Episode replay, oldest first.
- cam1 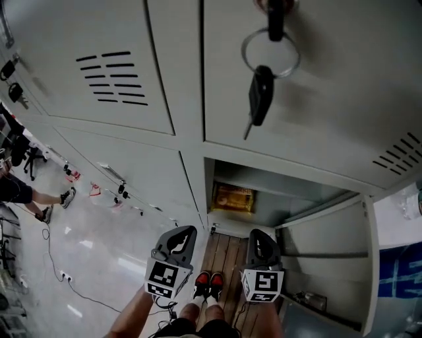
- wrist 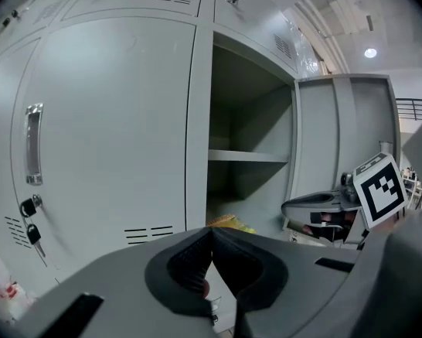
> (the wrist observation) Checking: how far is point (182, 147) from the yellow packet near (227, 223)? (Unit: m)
0.236
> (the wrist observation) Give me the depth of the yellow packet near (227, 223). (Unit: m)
0.285
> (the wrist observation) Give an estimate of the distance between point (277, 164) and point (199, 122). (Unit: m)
0.312
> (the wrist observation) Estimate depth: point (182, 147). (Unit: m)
0.137
